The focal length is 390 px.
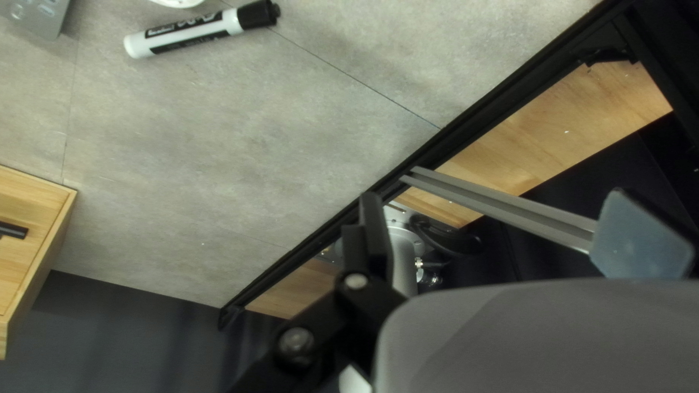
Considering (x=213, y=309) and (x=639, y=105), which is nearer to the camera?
(x=639, y=105)

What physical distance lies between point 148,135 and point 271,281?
0.33 m

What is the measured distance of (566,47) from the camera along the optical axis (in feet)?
0.89

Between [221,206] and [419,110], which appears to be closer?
[419,110]

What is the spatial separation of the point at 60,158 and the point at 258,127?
23.9 centimetres

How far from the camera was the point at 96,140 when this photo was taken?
406mm

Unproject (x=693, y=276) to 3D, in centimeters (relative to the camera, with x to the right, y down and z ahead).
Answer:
(9.9, 2.2, 11.2)

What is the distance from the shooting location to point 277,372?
0.297ft

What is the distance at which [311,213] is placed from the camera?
1.641ft

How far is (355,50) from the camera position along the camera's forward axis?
11.89 inches

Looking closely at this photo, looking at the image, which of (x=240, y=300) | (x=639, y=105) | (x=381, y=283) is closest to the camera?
(x=381, y=283)

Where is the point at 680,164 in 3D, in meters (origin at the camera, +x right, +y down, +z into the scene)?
(0.387, -0.041, 0.453)

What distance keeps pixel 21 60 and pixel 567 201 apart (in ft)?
2.06

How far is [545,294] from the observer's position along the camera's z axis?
8.0 cm

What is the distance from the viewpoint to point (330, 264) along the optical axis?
614 millimetres

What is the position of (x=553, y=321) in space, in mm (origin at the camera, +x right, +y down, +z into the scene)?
(39, 23, 73)

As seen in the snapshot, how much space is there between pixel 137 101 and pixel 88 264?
447mm

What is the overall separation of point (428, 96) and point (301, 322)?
27.7cm

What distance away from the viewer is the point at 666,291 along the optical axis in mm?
79

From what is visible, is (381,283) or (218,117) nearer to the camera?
(381,283)

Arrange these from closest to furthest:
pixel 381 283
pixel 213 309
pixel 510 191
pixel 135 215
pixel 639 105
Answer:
pixel 381 283
pixel 639 105
pixel 510 191
pixel 135 215
pixel 213 309

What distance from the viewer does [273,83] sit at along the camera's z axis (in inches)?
13.16

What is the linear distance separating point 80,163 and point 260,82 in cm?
25.6
